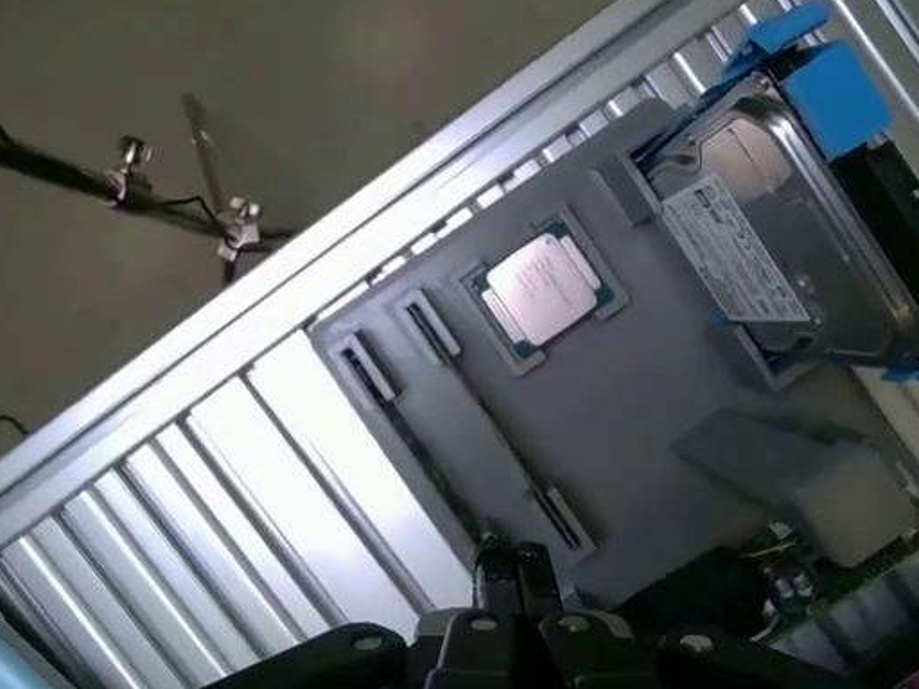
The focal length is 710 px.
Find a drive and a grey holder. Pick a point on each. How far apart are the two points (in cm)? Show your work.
Drive: at (769, 261), depth ≈ 24.4 cm
Grey holder: at (666, 404), depth ≈ 33.9 cm
Difference in the image plane ≈ 5.7 cm
Depth difference = 33.9 - 24.4 = 9.5 cm
Distance = sqrt(difference in the image plane^2 + depth difference^2) = sqrt(5.7^2 + 9.5^2) = 11.1 cm
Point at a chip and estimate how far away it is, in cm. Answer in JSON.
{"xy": [550, 293], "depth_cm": 32.5}
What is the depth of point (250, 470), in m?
0.350
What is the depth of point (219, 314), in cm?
34.6
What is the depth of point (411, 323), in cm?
31.8
